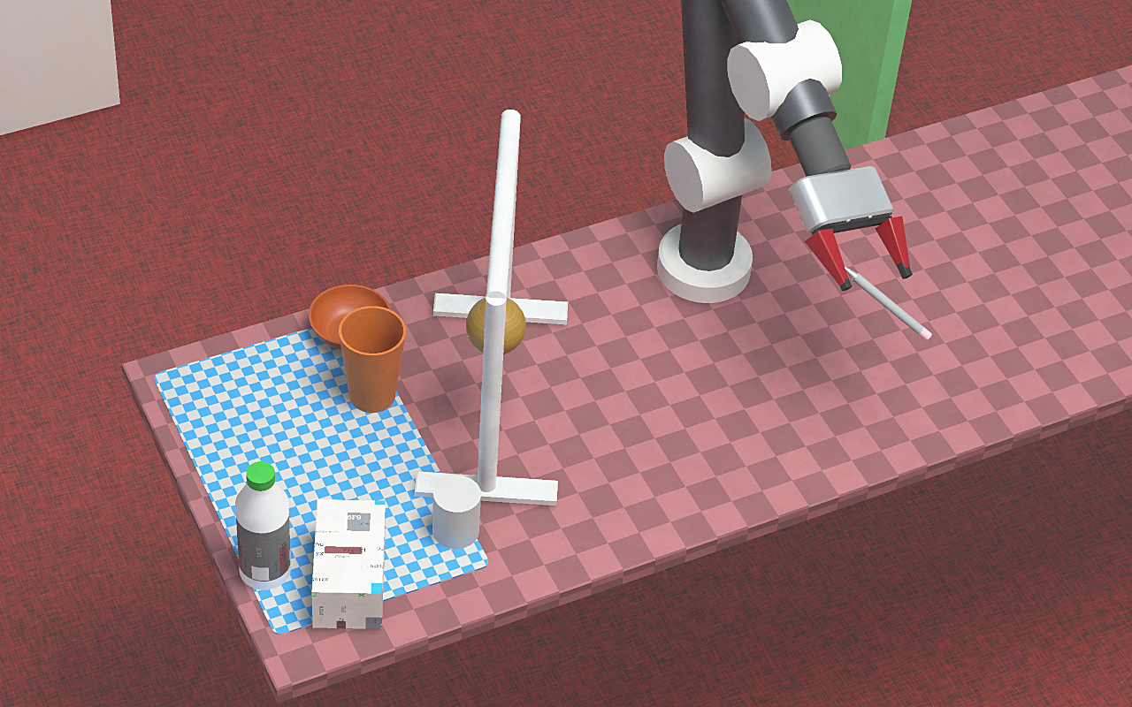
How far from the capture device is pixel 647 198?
176.05 inches

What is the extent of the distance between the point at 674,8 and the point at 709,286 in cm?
170.5

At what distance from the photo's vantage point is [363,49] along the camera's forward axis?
4.685 m

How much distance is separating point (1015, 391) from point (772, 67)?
0.540 metres

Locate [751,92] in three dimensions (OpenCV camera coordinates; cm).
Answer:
(20.4, -28.8, 292.2)

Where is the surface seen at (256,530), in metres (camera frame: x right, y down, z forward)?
(-0.328, 0.188, 2.811)

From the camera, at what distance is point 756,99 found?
9.568 ft

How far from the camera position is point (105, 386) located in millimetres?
4124

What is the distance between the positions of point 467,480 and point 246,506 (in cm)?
26.1

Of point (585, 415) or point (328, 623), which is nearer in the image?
point (328, 623)

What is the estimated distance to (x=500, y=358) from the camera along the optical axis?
2.818m

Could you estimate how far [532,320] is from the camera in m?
3.170

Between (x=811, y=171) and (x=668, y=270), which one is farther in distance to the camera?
(x=668, y=270)

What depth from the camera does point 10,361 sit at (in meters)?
4.148

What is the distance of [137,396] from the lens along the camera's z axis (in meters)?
3.069

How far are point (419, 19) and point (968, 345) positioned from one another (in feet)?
5.984

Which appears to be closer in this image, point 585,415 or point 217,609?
point 585,415
